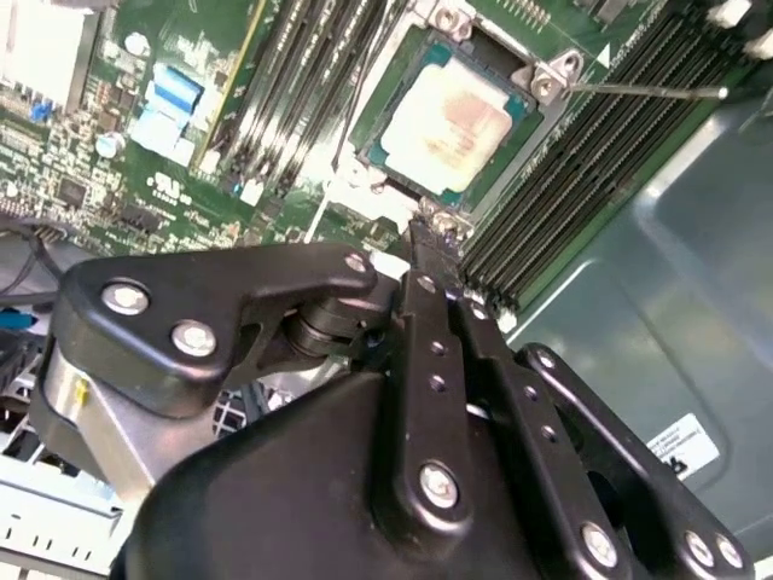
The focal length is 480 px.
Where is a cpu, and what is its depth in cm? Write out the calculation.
Pixel: (449, 121)
Opposite edges: (407, 186), (487, 69)
Size in pixels = √((487 − 407)² + (186 − 69)²) = 142 px
Real size ≈ 5.6 cm
Depth = focal length × real size / size in pixels = 480 × 5.6 / 142 = 18.9 cm
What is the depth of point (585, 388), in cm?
11.5
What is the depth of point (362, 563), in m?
0.056
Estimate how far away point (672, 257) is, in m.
0.185
